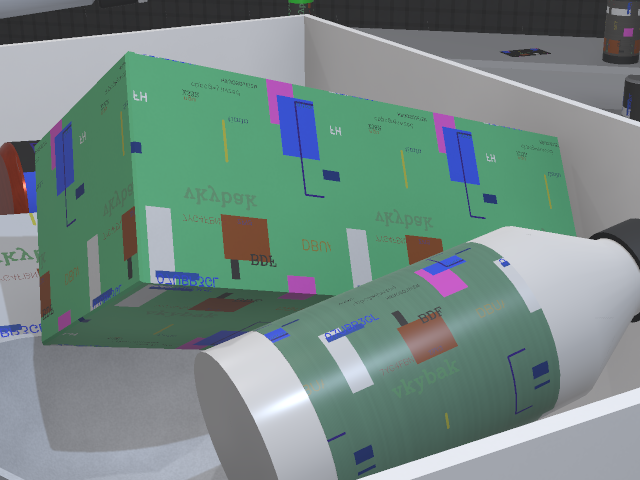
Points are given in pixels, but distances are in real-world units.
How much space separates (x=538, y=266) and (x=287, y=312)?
8.6cm

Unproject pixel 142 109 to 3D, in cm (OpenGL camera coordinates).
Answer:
(-5.1, 3.8, -31.1)

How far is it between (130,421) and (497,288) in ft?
0.477

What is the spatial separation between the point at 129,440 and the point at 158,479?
18mm

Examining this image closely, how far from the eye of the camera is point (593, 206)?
41.0 centimetres

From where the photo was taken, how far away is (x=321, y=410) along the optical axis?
0.268m

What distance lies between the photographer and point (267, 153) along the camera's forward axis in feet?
1.092

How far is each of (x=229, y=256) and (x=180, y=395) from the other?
8.6cm

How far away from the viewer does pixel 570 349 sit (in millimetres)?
296

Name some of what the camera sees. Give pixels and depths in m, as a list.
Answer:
- bottle (422,356): 0.279 m

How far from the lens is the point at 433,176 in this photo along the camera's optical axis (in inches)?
14.66

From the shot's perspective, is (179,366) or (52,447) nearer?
(52,447)

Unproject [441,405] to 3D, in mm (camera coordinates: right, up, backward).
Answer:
(31, -43, -280)

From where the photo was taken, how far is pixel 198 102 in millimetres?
324

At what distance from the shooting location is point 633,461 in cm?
20.9

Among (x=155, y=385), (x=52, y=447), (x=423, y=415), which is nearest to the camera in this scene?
(x=423, y=415)

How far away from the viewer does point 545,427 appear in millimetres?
197

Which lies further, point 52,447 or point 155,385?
point 155,385
